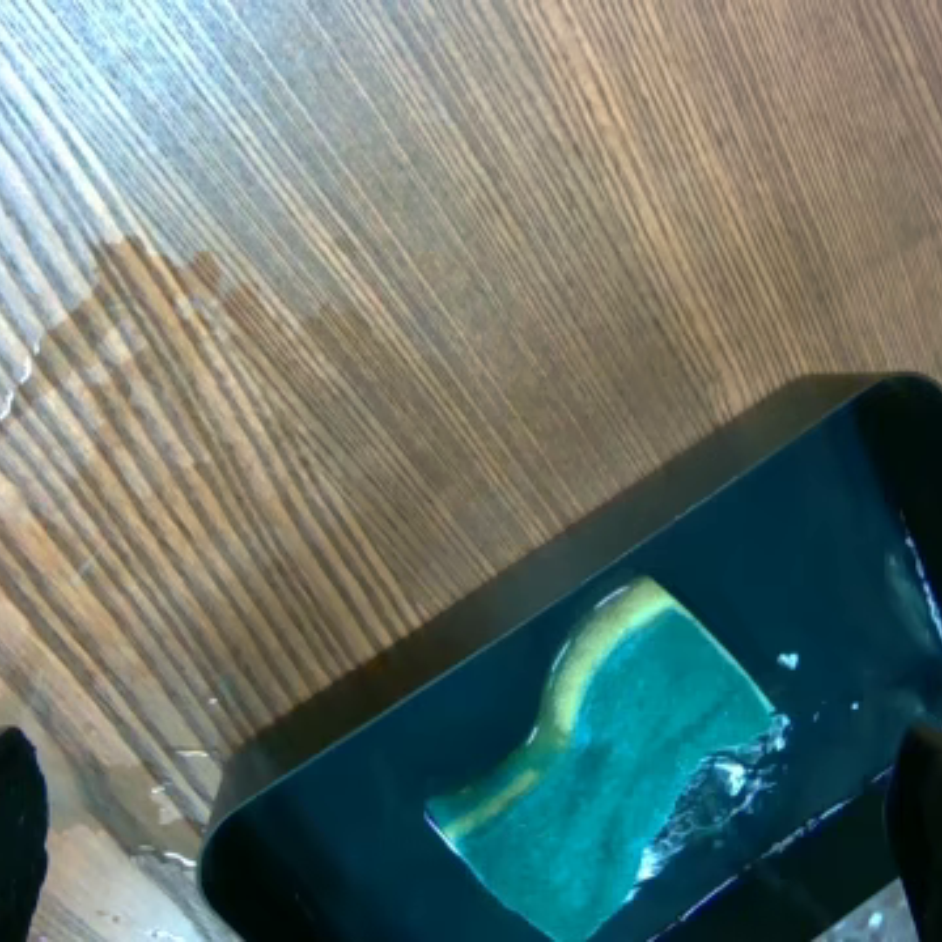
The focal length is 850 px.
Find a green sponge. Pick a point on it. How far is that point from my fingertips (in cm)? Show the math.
Where the fingertips would meet: pixel (458, 773), depth ~ 9.5 cm
Green sponge: pixel (655, 702), depth ~ 27.3 cm
Forward = object depth - fingertip depth = 27.3 - 9.5 = 17.8 cm
Right of the fingertips ~ 6.2 cm
Down from the fingertips ~ 4.0 cm
Straight-line distance = sqrt(forward**2 + right**2 + down**2) = sqrt(17.8**2 + 6.2**2 + 4.0**2) = 19.3 cm
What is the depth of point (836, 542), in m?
0.310
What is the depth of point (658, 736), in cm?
27.8
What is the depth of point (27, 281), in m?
0.223
